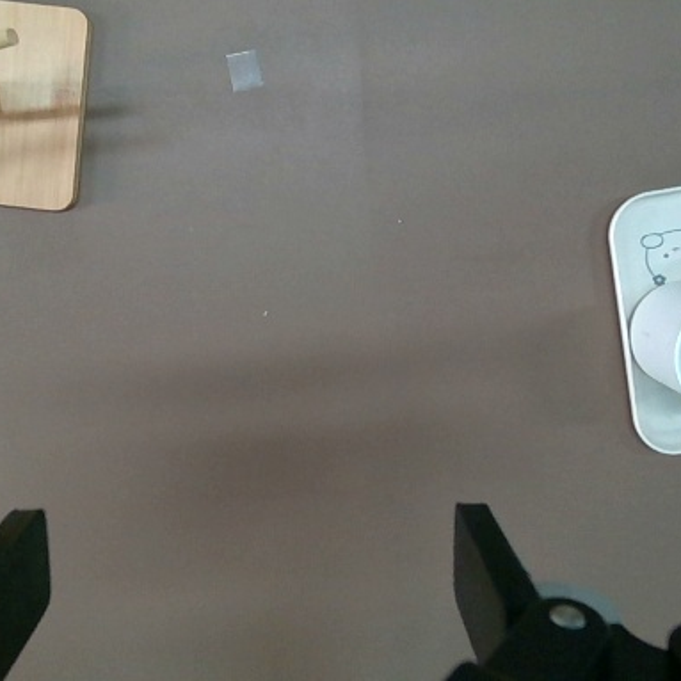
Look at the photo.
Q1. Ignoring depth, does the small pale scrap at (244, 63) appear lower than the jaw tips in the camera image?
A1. No.

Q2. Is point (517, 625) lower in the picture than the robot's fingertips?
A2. Yes.

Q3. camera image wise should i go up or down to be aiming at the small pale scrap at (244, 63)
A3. It's up.

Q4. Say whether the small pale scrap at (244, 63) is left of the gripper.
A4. Yes.

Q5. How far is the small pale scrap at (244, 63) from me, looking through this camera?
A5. That's 0.547 meters.

